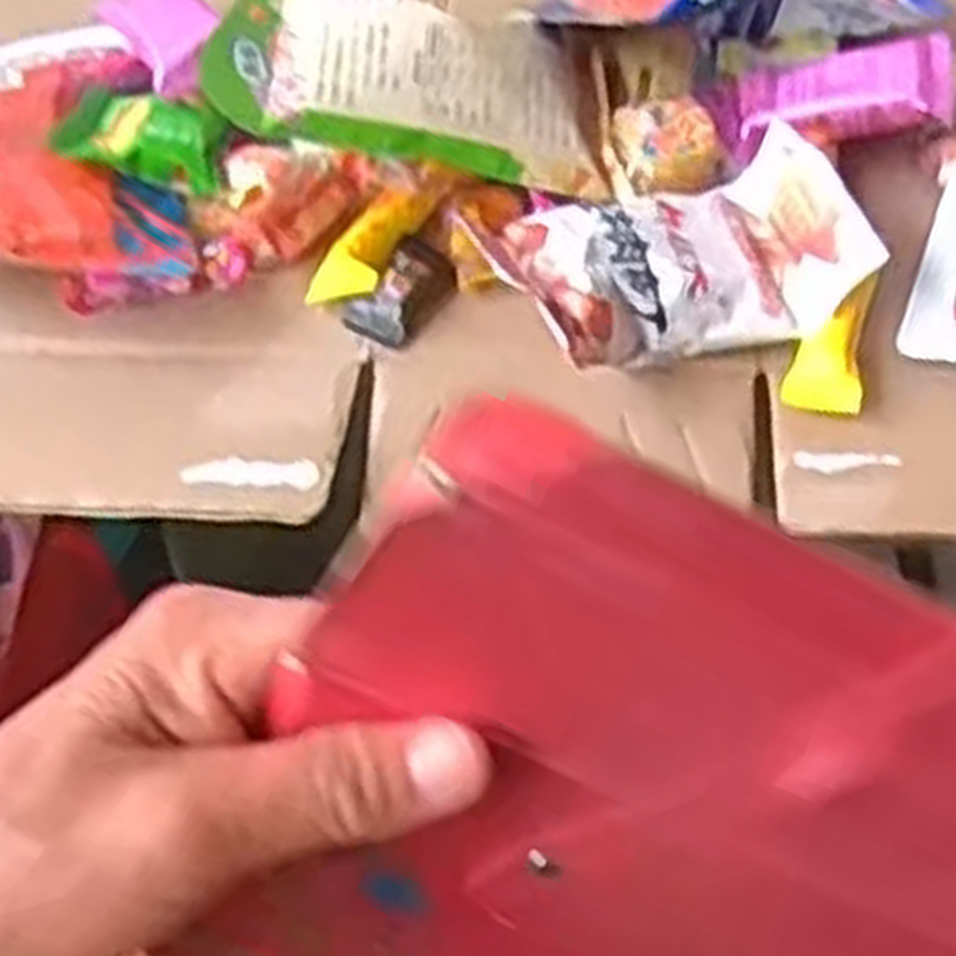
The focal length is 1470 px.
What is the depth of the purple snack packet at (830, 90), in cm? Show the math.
Edges: (715, 119), (954, 75)
True size ≈ 9.5 cm
Apparent size = √((954 - 715)² + (119 - 75)²) = 243 px
Depth = focal length · true size / apparent size = 1470 · 9.5 / 243 = 57.5 cm
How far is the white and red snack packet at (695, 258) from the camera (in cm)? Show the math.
Edges: (503, 280), (844, 181)
True size ≈ 12.8 cm
Apparent size = √((844 - 503)² + (280 - 181)²) = 355 px
Depth = focal length · true size / apparent size = 1470 · 12.8 / 355 = 53.0 cm
